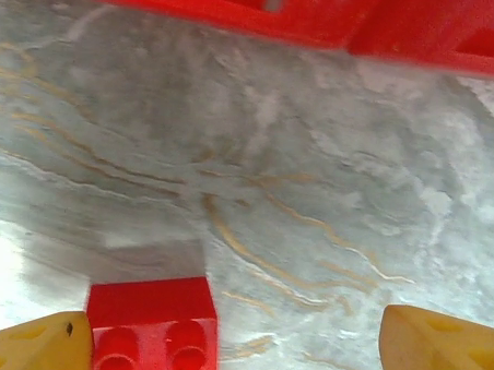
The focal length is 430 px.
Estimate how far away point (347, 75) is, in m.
0.111
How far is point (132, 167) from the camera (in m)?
0.106
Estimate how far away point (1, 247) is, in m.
0.105
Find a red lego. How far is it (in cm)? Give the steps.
Location: (154, 326)
Edges: (94, 353), (216, 353)
Span in pixels = 216 - 94 = 122 px
Physical span ≈ 2.9 cm
Distance from the camera = focal length × physical span / span in pixels = 430 × 2.9 / 122 = 10.2 cm
